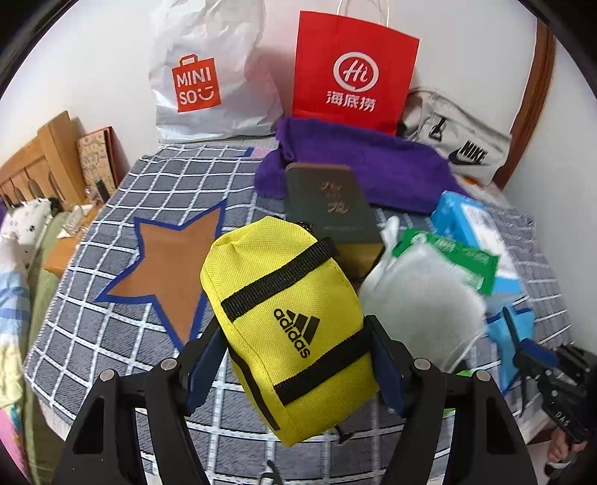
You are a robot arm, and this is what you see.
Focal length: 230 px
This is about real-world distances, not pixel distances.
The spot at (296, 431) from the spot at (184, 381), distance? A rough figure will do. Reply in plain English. approx 6 cm
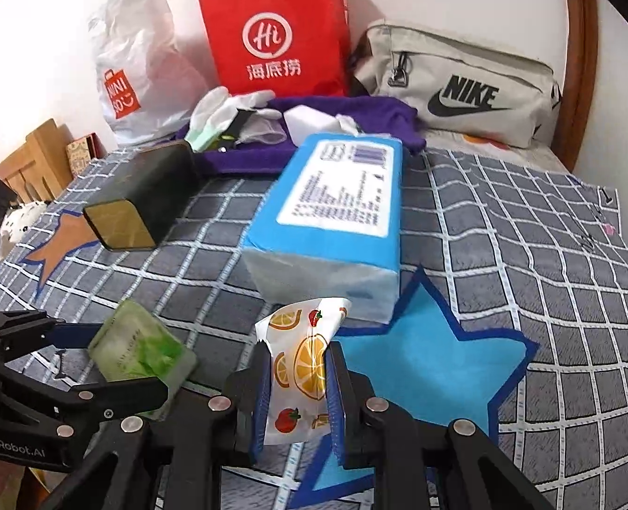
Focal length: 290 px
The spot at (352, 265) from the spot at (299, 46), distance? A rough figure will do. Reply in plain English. approx 41 cm
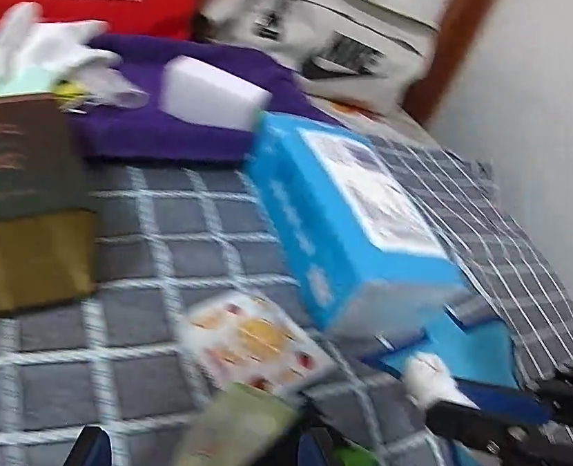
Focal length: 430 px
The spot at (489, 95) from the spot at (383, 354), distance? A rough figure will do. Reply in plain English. approx 64 cm
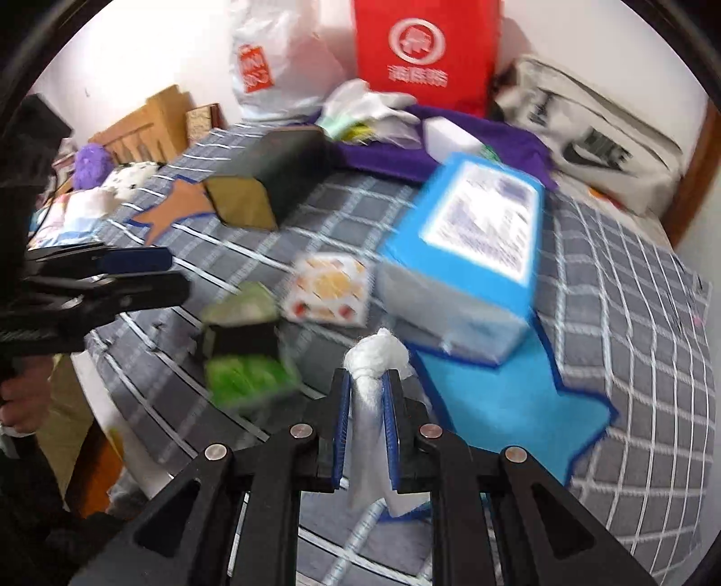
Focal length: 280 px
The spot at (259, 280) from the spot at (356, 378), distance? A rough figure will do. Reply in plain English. approx 14 cm
